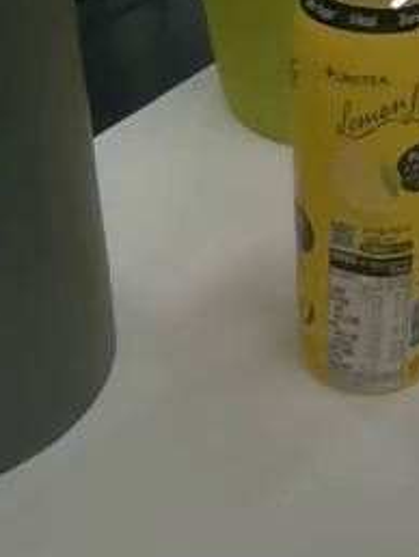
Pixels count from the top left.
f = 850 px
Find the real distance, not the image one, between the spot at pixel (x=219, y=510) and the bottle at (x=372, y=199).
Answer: Around 0.134 metres, point to point.
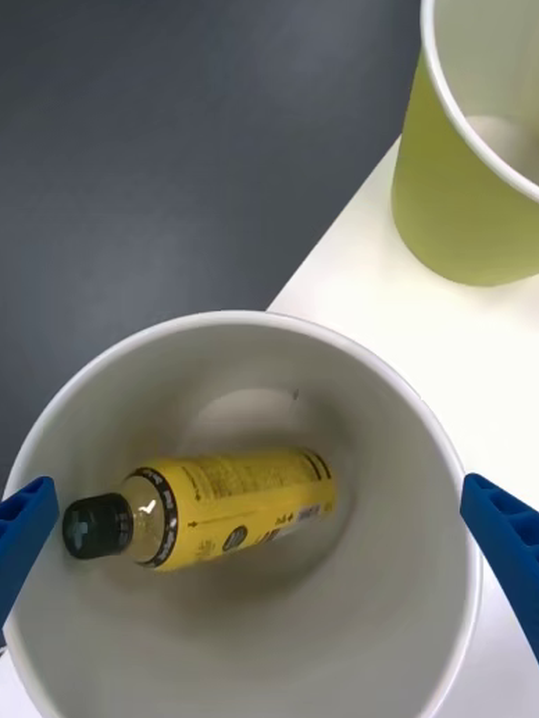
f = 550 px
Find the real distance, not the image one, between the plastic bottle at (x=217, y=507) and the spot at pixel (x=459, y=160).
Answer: Around 0.229 metres, point to point.
